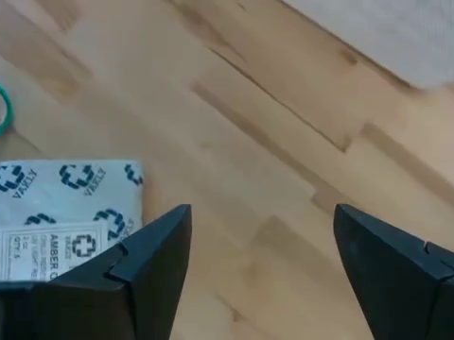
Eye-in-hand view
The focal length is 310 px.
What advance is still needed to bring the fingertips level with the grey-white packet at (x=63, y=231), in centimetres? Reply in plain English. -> The axial distance from the jaws to the grey-white packet at (x=63, y=231) is 10.6 centimetres.
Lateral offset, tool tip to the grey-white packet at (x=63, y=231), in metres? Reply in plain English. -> For the fingers to line up with the grey-white packet at (x=63, y=231), the hand should shift 0.147 metres left.
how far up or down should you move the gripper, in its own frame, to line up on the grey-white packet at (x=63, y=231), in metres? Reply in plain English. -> For the arm to point straight at the grey-white packet at (x=63, y=231), its up/down shift in the gripper frame is 0.071 metres down.
